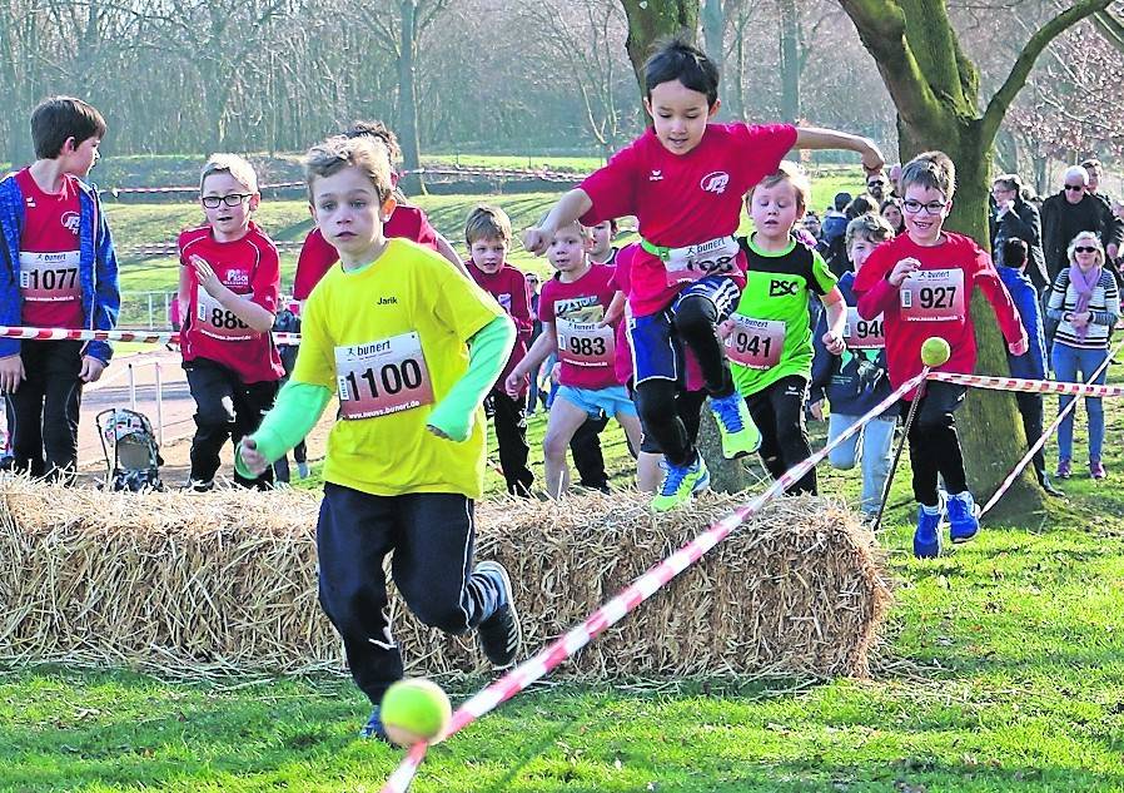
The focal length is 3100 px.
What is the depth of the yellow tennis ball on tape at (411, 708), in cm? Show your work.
Endpoints: (379, 711), (452, 711)
Actual size ≈ 14.2 cm
Size in pixels = 452 - 379 = 73 px
Depth = focal length × actual size / size in pixels = 3100 × 14.2 / 73 = 603.0 cm
